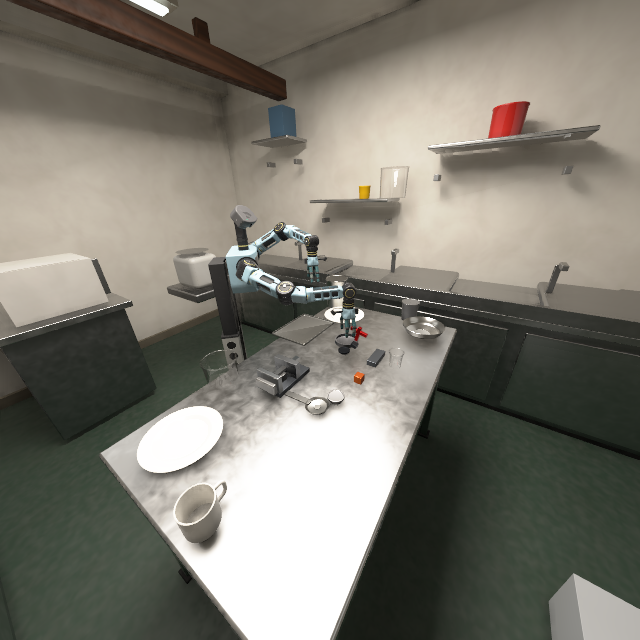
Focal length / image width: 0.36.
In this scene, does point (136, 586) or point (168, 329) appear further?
point (168, 329)

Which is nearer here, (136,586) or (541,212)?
(136,586)

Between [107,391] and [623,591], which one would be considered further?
[107,391]

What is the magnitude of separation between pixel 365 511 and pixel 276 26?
360.4cm

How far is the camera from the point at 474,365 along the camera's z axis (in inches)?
82.41

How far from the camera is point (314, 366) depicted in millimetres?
1294

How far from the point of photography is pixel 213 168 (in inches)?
141.41

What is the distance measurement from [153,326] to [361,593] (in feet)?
11.412

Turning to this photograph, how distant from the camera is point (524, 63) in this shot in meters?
1.876

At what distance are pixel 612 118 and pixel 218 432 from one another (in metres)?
3.096

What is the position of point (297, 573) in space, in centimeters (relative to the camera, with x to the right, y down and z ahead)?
(-5.2, 58.5, 58.8)

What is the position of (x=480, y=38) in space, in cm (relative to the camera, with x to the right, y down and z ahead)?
(122.8, -215.4, 194.9)

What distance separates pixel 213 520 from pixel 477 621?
1.346 meters

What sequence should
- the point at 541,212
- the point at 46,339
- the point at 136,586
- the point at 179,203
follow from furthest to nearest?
the point at 179,203, the point at 541,212, the point at 46,339, the point at 136,586

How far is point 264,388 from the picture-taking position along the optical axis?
1.093 m

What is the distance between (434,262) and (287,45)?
8.835 ft

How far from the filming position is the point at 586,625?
918mm

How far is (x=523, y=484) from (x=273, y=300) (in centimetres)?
275.5

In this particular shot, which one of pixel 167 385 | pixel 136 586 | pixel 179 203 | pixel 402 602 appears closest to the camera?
pixel 402 602

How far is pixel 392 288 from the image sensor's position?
2.188m

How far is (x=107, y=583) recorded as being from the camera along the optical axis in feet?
4.156

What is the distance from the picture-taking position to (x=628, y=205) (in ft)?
6.097

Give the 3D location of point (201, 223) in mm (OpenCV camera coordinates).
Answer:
(-1686, -1373, 3625)
